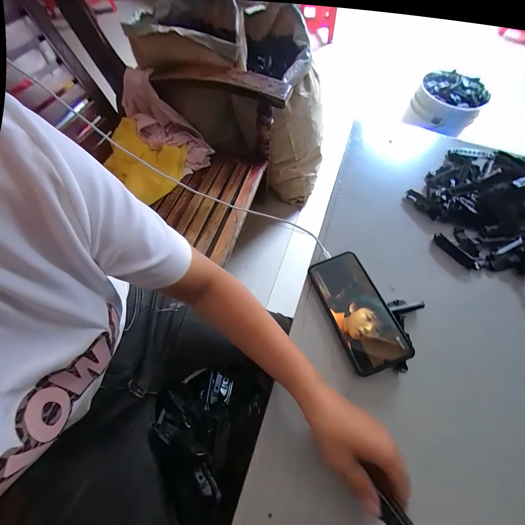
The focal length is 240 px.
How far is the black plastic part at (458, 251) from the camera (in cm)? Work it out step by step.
Edge pixels: (434, 235), (478, 270)
Actual size parallel to the image plane ≈ 9.8 cm
Apparent size = √((478 - 434)² + (270 - 235)²) = 56 px
Depth = focal length · actual size / apparent size = 240 · 9.8 / 56 = 42.0 cm
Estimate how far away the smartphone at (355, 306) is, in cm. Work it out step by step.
Edge pixels: (340, 254), (396, 368)
Actual size parallel to the image plane ≈ 18.7 cm
Apparent size = √((396 - 340)² + (368 - 254)²) = 127 px
Depth = focal length · actual size / apparent size = 240 · 18.7 / 127 = 35.3 cm
